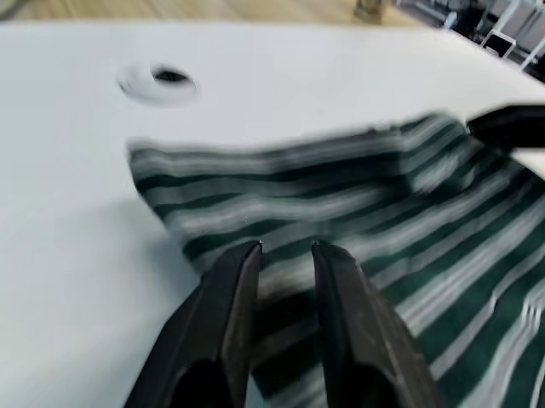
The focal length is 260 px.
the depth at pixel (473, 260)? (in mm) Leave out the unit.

150

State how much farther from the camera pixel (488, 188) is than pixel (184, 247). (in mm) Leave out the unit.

74

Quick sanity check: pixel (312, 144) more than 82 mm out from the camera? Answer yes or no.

Yes

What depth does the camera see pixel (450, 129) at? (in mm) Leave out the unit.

189

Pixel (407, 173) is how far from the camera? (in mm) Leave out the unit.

167

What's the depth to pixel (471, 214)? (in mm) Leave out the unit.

171

